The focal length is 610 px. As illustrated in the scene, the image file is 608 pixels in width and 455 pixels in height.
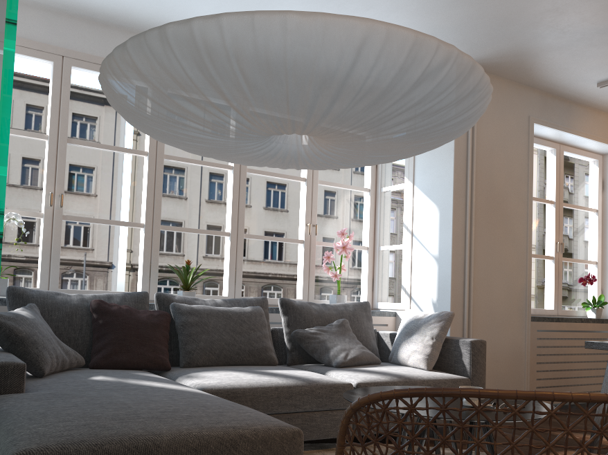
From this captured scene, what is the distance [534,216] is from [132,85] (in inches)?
1999

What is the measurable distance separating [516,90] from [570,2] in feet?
4.63

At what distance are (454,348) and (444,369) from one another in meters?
0.17

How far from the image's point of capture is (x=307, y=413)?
3.29 metres

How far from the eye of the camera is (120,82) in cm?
206

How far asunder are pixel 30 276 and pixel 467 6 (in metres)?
56.6

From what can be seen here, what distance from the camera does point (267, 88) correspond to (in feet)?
6.17

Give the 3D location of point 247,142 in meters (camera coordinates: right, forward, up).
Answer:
(-0.22, 2.36, 0.33)

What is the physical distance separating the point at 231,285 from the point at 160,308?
0.99 metres

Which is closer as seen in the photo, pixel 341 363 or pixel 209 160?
pixel 341 363

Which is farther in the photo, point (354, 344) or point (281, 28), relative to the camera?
point (354, 344)

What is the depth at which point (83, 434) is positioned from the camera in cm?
181

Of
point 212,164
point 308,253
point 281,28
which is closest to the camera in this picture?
point 281,28

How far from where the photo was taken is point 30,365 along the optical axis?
9.54 feet

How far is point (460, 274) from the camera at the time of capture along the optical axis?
189 inches

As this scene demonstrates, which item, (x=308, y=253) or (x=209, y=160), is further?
(x=209, y=160)

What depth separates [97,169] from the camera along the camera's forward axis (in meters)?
56.2

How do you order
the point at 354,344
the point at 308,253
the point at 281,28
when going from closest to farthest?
the point at 281,28 → the point at 354,344 → the point at 308,253

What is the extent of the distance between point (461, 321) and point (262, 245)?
49739mm

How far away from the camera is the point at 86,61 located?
14.2 ft

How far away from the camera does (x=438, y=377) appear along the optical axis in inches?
152

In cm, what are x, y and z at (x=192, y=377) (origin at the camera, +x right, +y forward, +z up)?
(-60, 325, -81)

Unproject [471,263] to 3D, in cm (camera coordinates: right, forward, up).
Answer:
(132, 484, -28)
